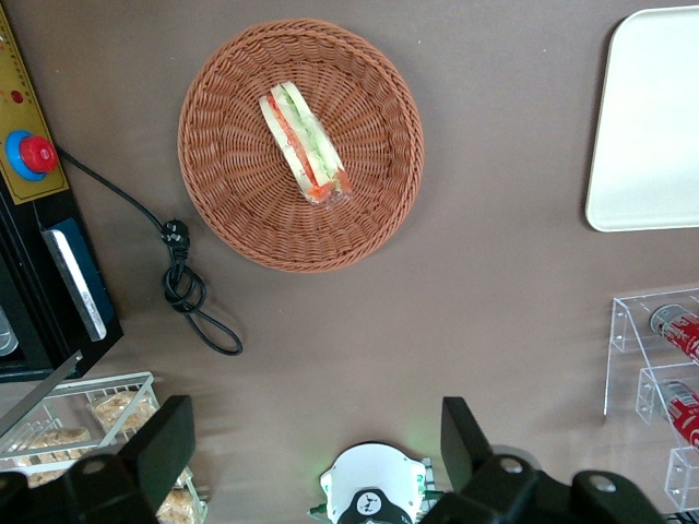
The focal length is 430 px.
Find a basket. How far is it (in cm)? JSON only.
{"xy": [218, 197], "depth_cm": 54.4}
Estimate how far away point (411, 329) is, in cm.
65.1
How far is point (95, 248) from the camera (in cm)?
60.5
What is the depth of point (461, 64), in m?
0.512
